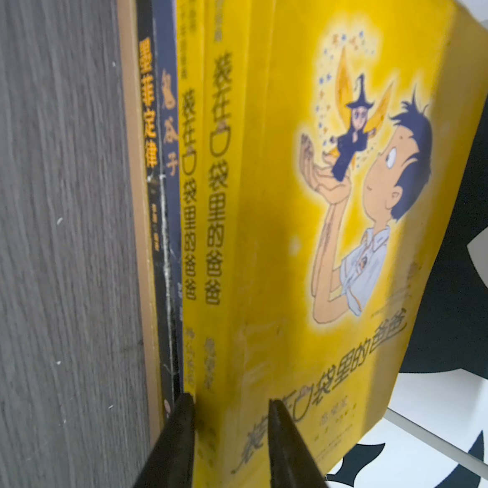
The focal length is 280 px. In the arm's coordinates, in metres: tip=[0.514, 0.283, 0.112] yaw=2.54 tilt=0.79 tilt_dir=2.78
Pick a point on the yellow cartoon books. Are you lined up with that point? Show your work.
Yellow cartoon books: pixel (355, 217)
Where the gripper would land if it went straight down: (236, 414)
Error right in the image ≈ 0.051 m
Error up in the image ≈ 0.057 m
Image right, in the arm's axes = (cos(yaw), sin(yaw)) = (cos(2.54), sin(2.54)) = (-0.824, 0.566)
Image up, in the arm's axes = (-sin(yaw), cos(yaw)) = (-0.566, -0.824)
Move = error right × image right + error up × image up = 0.051 × (-0.824, 0.566) + 0.057 × (-0.566, -0.824) = (-0.074, -0.018) m
Target = tip + move = (0.514, 0.283) + (-0.074, -0.018) = (0.440, 0.265) m
Distance to move = √((-0.074)² + (-0.018)²) = 0.076 m
Lined up (within 0.02 m)? 0.076 ≥ 0.02, so no
